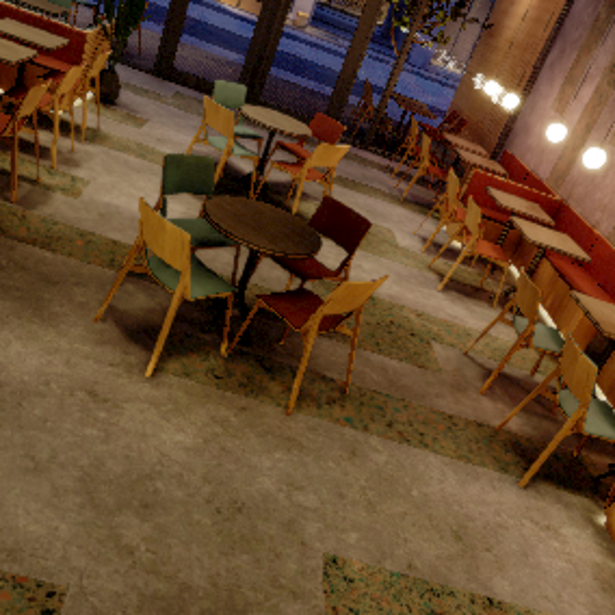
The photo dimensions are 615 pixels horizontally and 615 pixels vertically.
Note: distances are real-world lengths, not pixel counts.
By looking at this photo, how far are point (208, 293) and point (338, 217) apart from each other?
1401 mm

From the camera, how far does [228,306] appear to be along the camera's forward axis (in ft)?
13.4

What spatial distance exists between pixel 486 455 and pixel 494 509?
503 mm

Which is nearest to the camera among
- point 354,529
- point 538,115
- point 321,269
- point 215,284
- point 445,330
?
point 354,529

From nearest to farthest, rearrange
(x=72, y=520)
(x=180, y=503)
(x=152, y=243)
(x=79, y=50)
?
(x=72, y=520) → (x=180, y=503) → (x=152, y=243) → (x=79, y=50)

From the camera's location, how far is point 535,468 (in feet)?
13.5

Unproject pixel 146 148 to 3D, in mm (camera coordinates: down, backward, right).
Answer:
(-1679, -7201, -1708)

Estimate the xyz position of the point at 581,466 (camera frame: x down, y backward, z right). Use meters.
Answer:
(1.04, -4.64, 1.80)

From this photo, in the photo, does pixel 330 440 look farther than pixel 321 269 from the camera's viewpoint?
No

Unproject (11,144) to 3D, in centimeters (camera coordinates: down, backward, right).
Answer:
(-118, -490, -213)

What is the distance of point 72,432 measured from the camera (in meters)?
3.22

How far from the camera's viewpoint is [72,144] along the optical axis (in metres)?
6.31

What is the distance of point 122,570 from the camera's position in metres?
2.67

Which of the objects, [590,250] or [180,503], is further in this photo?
[590,250]

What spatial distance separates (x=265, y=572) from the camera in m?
2.92

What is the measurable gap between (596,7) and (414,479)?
26.0 ft

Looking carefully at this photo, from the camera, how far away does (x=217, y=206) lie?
422cm

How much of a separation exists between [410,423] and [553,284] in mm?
3387

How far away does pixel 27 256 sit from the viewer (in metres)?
4.44

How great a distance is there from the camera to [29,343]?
12.1 ft

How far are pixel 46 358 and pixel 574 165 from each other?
6946 millimetres

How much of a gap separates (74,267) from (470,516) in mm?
2893

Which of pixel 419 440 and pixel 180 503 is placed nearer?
pixel 180 503
